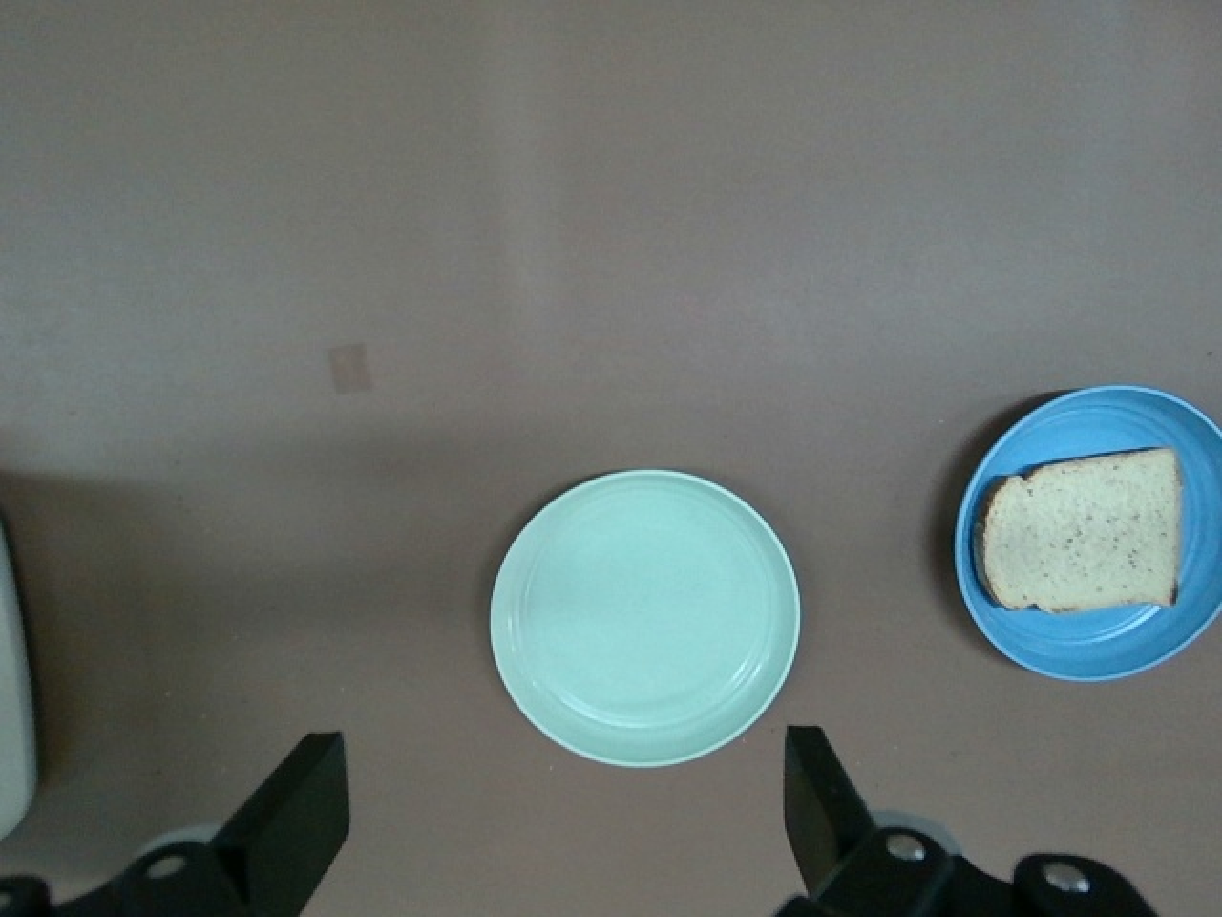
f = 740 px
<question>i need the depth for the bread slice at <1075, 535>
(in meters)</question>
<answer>Approximately 0.483 meters.</answer>
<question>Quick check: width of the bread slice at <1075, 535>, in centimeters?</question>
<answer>Approximately 10.1 centimeters.</answer>
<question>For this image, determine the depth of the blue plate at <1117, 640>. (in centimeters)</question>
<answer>Approximately 50.0 centimeters.</answer>
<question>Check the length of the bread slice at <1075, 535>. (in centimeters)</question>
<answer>Approximately 14.1 centimeters.</answer>
